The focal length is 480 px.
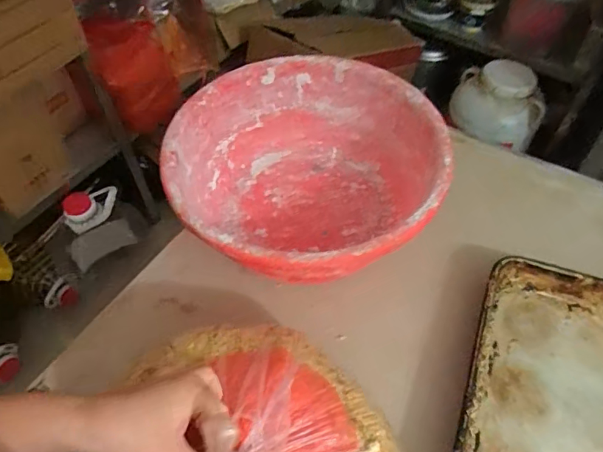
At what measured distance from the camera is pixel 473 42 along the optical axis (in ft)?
5.756

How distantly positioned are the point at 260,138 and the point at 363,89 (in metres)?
0.188

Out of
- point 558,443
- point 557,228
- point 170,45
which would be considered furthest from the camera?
point 170,45

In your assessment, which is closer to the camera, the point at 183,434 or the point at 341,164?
the point at 183,434

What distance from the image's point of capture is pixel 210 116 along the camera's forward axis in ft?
2.448

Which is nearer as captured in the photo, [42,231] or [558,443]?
[558,443]

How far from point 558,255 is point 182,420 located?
25.65 inches

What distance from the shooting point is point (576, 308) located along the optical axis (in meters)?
0.641

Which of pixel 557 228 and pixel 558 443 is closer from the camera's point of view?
pixel 558 443

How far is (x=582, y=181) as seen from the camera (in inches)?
31.08

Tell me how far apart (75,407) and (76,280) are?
1.165m

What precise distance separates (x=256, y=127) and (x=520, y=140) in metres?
1.076

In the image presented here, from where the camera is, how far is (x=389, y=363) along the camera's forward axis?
63.8cm

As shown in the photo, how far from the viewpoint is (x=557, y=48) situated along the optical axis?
163.8cm

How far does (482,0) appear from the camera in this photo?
165.0 cm

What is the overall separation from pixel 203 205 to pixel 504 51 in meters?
1.465

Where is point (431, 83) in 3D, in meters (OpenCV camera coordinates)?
(0.489, -0.534, 1.800)

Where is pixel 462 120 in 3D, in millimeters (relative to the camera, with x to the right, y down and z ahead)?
(543, -356, 1623)

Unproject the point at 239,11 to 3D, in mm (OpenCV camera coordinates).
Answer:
(-207, -711, 1594)

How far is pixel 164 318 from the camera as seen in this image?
0.652 metres

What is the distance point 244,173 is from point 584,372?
561 millimetres

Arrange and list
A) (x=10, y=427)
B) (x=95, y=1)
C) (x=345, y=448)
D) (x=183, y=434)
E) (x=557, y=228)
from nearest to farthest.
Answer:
(x=10, y=427), (x=183, y=434), (x=345, y=448), (x=557, y=228), (x=95, y=1)

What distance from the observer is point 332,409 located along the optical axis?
0.450 metres
